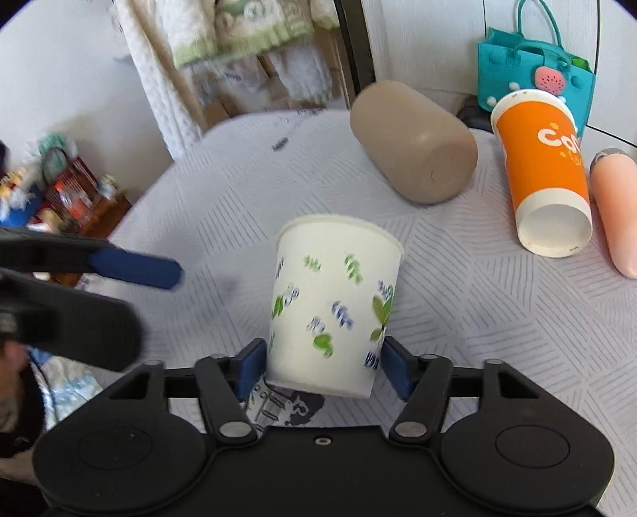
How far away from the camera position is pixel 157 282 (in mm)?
152

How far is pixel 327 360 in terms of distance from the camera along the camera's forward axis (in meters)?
0.115

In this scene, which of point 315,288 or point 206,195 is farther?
point 206,195

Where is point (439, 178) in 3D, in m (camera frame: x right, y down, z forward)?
(0.084, -0.071, 0.192)

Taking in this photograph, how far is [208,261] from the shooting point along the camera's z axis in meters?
0.237

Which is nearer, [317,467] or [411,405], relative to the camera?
[317,467]

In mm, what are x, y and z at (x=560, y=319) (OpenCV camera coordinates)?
(155, 27, 145)

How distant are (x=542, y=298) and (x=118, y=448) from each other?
0.725ft

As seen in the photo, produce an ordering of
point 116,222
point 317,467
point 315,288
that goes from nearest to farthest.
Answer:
1. point 317,467
2. point 315,288
3. point 116,222

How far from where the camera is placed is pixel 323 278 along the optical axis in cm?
12.4

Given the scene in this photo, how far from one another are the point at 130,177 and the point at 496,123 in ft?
4.739

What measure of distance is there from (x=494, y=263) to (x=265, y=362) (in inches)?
6.31

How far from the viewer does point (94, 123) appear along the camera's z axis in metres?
0.859

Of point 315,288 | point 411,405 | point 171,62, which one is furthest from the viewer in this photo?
point 171,62

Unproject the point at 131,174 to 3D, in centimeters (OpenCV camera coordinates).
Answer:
(-89.3, -49.2, 113.2)

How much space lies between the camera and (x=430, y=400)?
0.219 ft

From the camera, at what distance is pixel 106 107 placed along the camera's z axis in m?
0.880

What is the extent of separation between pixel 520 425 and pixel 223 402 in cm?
7.1

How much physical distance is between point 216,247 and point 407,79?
830 millimetres

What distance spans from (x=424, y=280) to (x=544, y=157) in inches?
4.97

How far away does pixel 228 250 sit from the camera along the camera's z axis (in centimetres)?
23.9

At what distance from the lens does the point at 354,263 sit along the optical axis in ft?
0.413

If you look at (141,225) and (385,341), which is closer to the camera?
(385,341)
